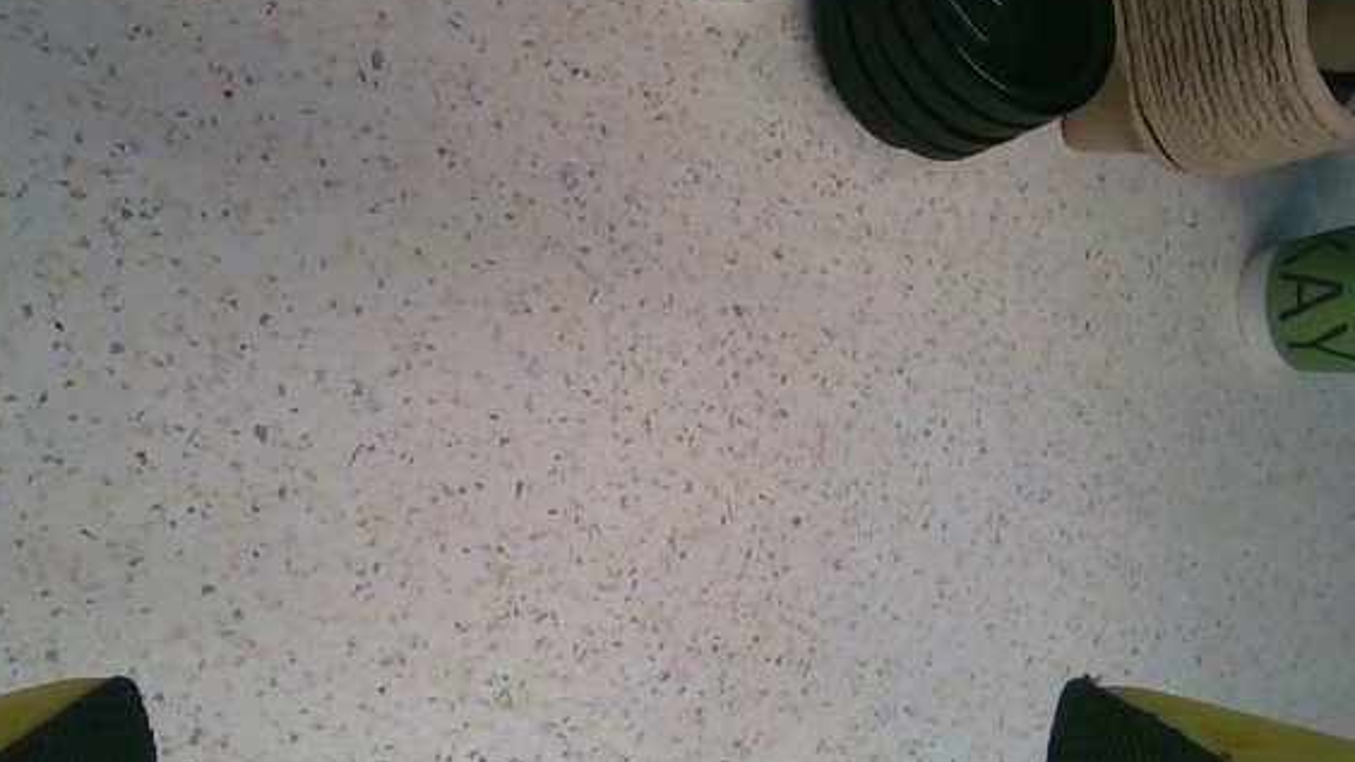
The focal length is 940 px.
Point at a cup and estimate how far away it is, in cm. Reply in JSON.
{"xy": [1293, 287], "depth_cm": 43.5}
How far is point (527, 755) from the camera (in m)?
0.266
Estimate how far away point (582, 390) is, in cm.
28.0
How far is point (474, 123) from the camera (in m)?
0.267
